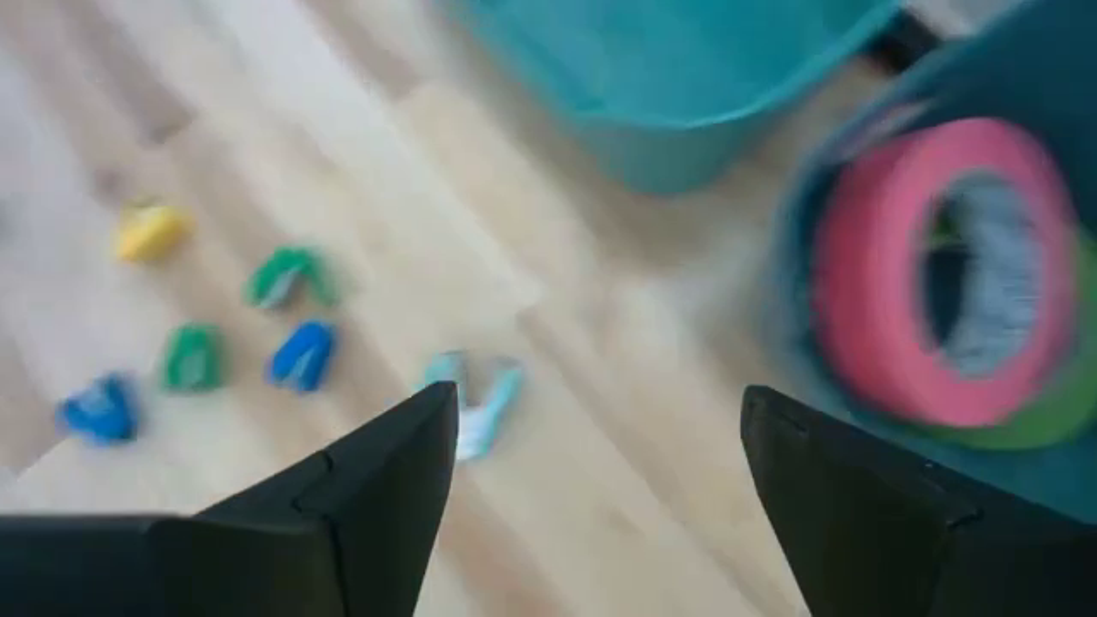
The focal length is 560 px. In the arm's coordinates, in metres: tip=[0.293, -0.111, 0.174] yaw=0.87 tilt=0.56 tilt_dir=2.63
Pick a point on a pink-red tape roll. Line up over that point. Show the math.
Pink-red tape roll: at (935, 276)
Spot straight below the gripper: (612, 413)
Error right in the picture ≈ 0.151 m
Error up in the picture ≈ 0.063 m
Picture right, in the arm's axes = (cos(yaw), sin(yaw)) = (cos(0.87), sin(0.87)) = (0.645, 0.764)
Picture up, in the arm's axes = (-sin(yaw), cos(yaw)) = (-0.764, 0.645)
Move = error right × picture right + error up × picture up = 0.151 × (0.645, 0.764) + 0.063 × (-0.764, 0.645) = (0.049, 0.156) m
Target = tip + move = (0.293, -0.111) + (0.049, 0.156) = (0.342, 0.045) m
Length of the move = √(0.049² + 0.156²) = 0.164 m
Lined up before the move (within 0.02 m)? 0.164 ≥ 0.02, so no
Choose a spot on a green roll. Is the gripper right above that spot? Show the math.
Green roll: at (1067, 412)
Spot straight below the gripper: (612, 413)
Error right in the picture ≈ 0.210 m
Error up in the picture ≈ 0.002 m
Picture right, in the arm's axes = (cos(yaw), sin(yaw)) = (cos(0.87), sin(0.87)) = (0.645, 0.764)
Picture up, in the arm's axes = (-sin(yaw), cos(yaw)) = (-0.764, 0.645)
Move = error right × picture right + error up × picture up = 0.210 × (0.645, 0.764) + 0.002 × (-0.764, 0.645) = (0.134, 0.162) m
Target = tip + move = (0.293, -0.111) + (0.134, 0.162) = (0.427, 0.051) m
Length of the move = √(0.134² + 0.162²) = 0.210 m
Lined up (within 0.02 m)? 0.210 ≥ 0.02, so no
